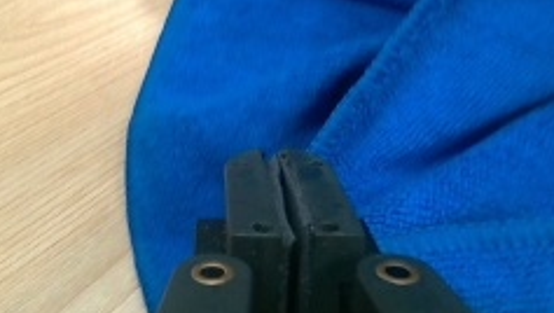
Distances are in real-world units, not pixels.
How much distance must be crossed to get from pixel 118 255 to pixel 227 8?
10.6cm

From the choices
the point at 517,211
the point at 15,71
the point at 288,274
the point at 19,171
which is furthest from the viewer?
the point at 15,71

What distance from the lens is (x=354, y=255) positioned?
0.080m

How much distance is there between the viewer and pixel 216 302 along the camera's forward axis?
2.56 inches

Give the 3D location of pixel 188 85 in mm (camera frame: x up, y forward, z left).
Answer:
(25, 176, 31)

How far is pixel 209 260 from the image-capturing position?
7.4 cm

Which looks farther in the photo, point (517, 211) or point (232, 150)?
point (232, 150)

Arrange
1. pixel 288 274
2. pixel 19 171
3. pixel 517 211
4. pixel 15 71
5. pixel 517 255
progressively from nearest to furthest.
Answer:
pixel 288 274
pixel 517 255
pixel 517 211
pixel 19 171
pixel 15 71

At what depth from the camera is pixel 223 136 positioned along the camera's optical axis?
0.526ft

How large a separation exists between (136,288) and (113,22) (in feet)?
0.357

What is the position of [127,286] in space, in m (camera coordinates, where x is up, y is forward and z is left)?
(-0.037, 0.141, 0.043)

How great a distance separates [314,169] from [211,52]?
9.8 cm

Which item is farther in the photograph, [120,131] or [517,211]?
[120,131]

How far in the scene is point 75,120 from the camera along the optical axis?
17.0cm

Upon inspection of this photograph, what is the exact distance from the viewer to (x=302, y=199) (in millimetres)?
90

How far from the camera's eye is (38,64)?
7.16 inches

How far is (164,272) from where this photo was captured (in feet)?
0.452

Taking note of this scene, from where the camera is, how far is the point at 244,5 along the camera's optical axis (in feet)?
0.655

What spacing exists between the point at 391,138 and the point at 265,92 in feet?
0.149

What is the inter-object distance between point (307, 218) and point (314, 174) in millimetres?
17

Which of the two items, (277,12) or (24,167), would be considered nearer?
(24,167)

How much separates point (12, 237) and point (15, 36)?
0.284 ft

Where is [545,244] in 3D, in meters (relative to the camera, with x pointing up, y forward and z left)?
(-0.019, 0.115, -0.057)
